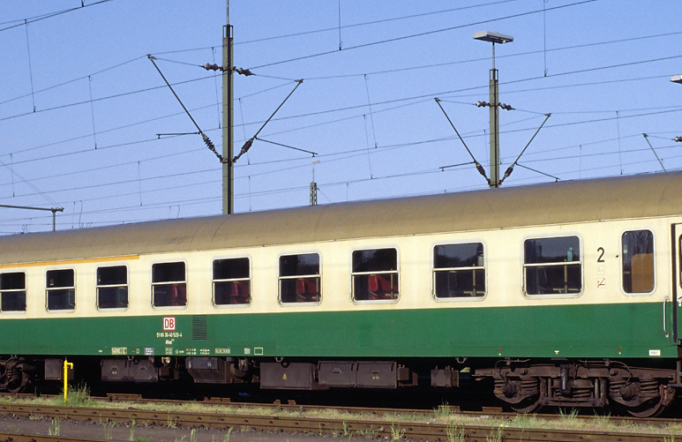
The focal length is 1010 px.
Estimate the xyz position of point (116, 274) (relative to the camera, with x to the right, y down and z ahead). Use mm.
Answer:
(-4607, 1108, 20854)

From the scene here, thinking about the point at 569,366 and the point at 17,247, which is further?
the point at 17,247

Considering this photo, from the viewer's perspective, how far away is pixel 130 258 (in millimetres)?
20675

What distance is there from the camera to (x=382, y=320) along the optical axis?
1719 cm

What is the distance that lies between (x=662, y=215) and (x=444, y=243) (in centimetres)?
359

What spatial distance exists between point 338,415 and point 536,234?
196 inches

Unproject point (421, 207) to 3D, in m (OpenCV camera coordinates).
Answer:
(1.36, -0.22, 17.18)

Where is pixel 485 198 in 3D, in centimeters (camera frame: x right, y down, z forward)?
(237, -37, 1662)

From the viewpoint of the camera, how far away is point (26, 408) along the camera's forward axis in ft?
64.3

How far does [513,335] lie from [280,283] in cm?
472

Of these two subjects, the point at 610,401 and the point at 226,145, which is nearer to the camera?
the point at 610,401

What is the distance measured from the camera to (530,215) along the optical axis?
51.7 feet

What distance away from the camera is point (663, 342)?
1446 cm

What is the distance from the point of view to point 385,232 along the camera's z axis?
17.3m

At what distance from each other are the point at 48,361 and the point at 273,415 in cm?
723

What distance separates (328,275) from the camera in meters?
17.8

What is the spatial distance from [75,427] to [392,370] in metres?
5.54

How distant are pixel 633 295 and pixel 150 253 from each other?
989 centimetres

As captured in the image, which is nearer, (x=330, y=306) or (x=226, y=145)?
(x=330, y=306)

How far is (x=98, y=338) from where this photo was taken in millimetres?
21111

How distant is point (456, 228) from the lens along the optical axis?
1648 cm
